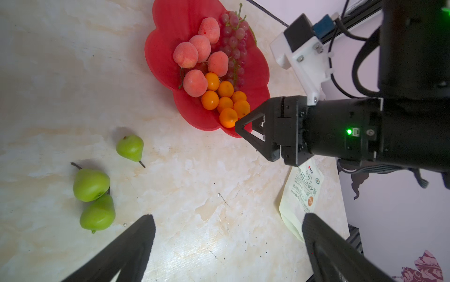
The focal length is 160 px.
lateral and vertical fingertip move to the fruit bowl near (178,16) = 8 centimeters to the left; 14 centimeters up
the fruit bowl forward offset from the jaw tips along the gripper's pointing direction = 26 centimeters
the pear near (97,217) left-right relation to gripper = left
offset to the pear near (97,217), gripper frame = 14 centimeters to the left; 6 centimeters down; 5 centimeters forward
